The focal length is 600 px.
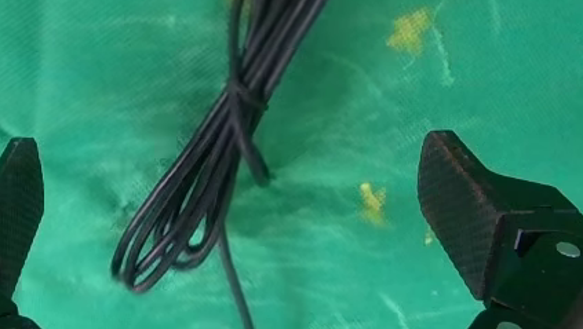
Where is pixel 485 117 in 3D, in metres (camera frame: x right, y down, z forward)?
(0.066, -0.017, 0.220)

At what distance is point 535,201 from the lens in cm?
12.5

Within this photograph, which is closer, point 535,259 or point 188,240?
point 535,259

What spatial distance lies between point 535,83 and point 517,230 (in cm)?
12.0

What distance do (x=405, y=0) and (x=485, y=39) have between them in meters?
0.033

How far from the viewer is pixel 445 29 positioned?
204 millimetres

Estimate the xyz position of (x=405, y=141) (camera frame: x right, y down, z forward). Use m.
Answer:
(0.038, -0.008, 0.214)

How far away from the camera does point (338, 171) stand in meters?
0.209

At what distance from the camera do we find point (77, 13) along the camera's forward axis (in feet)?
0.538

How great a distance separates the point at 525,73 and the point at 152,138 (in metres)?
0.130

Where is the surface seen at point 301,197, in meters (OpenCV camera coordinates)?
(0.002, 0.011, 0.208)

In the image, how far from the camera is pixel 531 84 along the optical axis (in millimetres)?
222

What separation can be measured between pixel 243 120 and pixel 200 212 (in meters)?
0.033

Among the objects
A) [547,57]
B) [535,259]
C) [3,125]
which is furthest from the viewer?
[547,57]

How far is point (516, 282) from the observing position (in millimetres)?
99

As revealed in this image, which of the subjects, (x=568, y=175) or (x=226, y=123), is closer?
(x=226, y=123)

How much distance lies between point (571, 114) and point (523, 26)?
40 millimetres

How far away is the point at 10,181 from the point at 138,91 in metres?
0.065

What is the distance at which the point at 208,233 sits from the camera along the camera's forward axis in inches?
7.76

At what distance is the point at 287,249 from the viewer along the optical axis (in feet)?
0.700

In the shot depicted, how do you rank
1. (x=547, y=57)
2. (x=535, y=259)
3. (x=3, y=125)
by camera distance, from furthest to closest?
(x=547, y=57)
(x=3, y=125)
(x=535, y=259)

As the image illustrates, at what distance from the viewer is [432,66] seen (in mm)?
207
